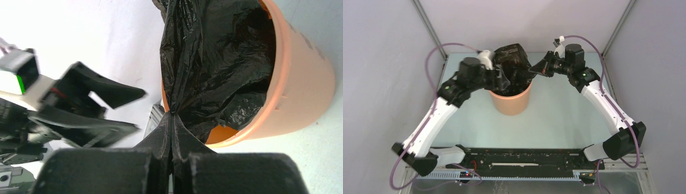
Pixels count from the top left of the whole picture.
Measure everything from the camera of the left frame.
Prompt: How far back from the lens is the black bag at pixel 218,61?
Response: 19.1 cm

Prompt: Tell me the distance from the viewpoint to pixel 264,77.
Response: 19.6 cm

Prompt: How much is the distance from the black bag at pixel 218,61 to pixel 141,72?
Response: 65.2 cm

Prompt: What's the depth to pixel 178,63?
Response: 14.9 cm

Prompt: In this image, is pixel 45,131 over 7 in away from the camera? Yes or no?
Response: yes

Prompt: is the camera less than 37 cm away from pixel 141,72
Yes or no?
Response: no

